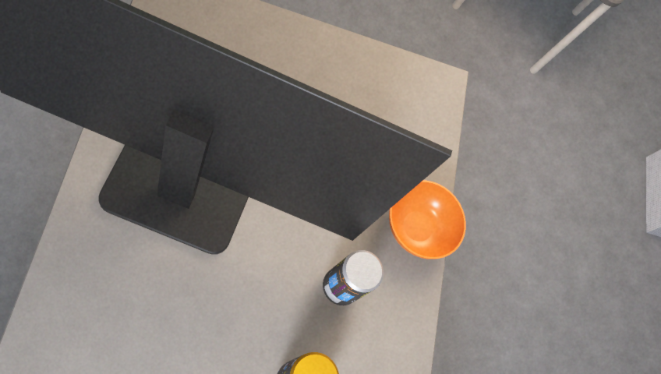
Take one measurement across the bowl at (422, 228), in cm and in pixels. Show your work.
Real span ≈ 13.2 cm
Edge pixels: (402, 246), (457, 199)
Span in pixels = √((457 - 402)² + (246 - 199)²) = 72 px
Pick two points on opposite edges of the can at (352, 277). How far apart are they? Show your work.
Real span ≈ 6.1 cm
Edge pixels: (340, 262), (365, 294)
Span in pixels = √((365 - 340)² + (294 - 262)²) = 41 px
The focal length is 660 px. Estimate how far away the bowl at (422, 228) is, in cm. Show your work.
Distance = focal length · real span / span in pixels = 660 · 13.2 / 72 = 121.0 cm
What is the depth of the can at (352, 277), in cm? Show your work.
Distance = focal length · real span / span in pixels = 660 · 6.1 / 41 = 98.2 cm
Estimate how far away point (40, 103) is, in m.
0.955
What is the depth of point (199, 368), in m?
1.004
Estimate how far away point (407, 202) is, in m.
1.190
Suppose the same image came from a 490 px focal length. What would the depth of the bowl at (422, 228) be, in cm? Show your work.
Distance = focal length · real span / span in pixels = 490 · 13.2 / 72 = 89.8 cm
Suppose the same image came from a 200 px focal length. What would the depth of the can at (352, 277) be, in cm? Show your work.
Distance = focal length · real span / span in pixels = 200 · 6.1 / 41 = 29.8 cm
